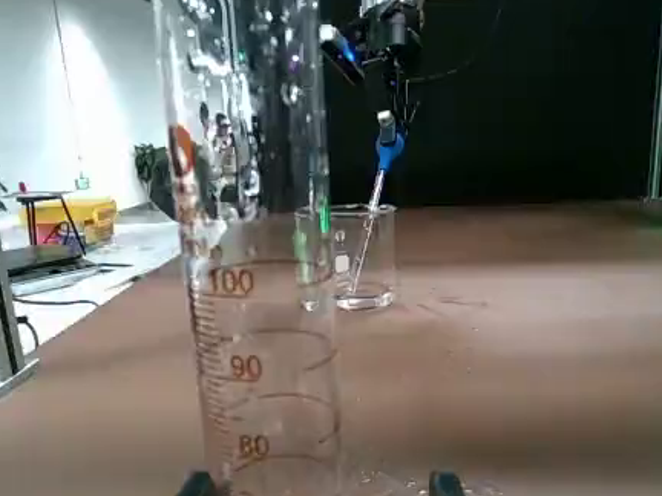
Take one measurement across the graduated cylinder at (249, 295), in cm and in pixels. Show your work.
Real size ≈ 3.1 cm
Edges: (189, 302), (336, 287)
Size in the image = √((336 − 189)² + (302 − 287)²) = 148 px
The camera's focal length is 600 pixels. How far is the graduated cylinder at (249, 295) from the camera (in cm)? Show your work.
Depth = focal length × real size ÷ size in the image = 600 × 3.1 ÷ 148 = 12.6 cm
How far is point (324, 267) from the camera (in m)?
0.124
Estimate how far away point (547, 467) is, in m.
0.373
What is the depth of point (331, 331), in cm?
13.0
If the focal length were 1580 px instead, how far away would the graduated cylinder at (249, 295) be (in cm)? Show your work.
Depth = focal length × real size ÷ size in the image = 1580 × 3.1 ÷ 148 = 33.1 cm
